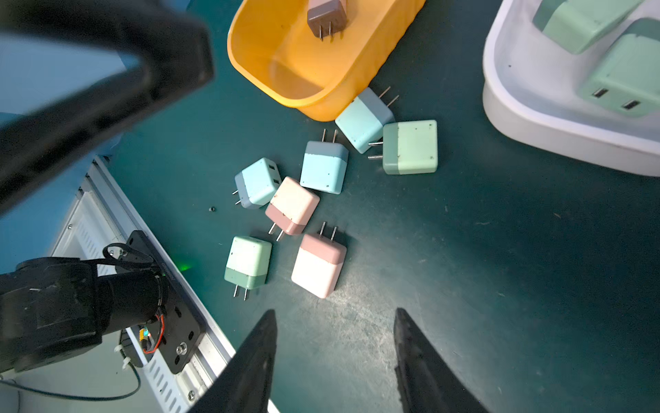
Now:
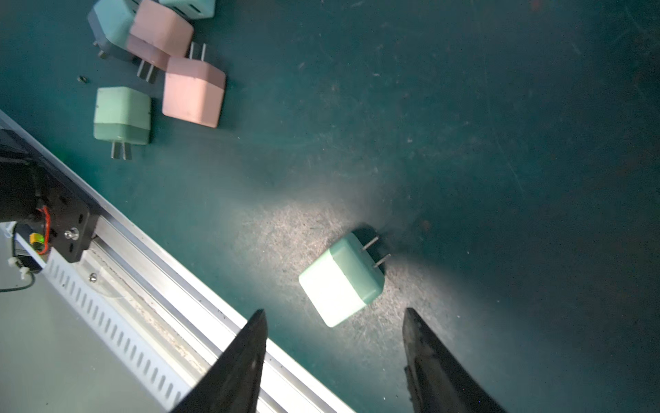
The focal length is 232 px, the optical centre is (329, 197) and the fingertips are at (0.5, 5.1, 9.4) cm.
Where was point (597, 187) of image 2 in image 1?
out of view
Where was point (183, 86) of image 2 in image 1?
[314, 264]
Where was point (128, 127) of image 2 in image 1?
[255, 278]
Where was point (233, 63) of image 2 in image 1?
[353, 239]
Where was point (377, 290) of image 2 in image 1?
out of view
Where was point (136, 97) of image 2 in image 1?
[264, 250]
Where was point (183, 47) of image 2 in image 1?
[310, 216]
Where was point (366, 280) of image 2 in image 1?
out of view
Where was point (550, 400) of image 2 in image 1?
out of view
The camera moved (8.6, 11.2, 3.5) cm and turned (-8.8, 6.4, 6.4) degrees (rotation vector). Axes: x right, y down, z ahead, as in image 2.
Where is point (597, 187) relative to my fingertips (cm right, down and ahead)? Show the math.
In image 1: out of view, so can't triangulate
Depth by eye: about 13.7 cm
Right of the camera = (x - centre x) * depth / focal length = (597 - 329) * 13.7 / 232 = 15.8 cm
Down from the camera = (y - centre y) * depth / focal length = (187 - 197) * 13.7 / 232 = -0.6 cm
Offset = (right, down, depth) - fingertips = (15.8, -0.6, 13.7) - (0.5, 5.1, 9.4) = (15.3, -5.7, 4.3) cm
Would closing now pinch that exact spot? no
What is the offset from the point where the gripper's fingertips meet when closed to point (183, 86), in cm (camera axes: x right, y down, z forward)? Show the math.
In image 1: (314, 264)
Lens distortion: small, but non-square pixels can throw off triangulation
Depth by eye: about 18.8 cm
Right of the camera: about -11.8 cm
Down from the camera: about -8.3 cm
Offset = (right, down, depth) - fingertips = (-11.8, -8.3, 18.8) - (0.5, 5.1, 9.4) = (-12.3, -13.4, 9.4) cm
Would closing now pinch that exact spot? no
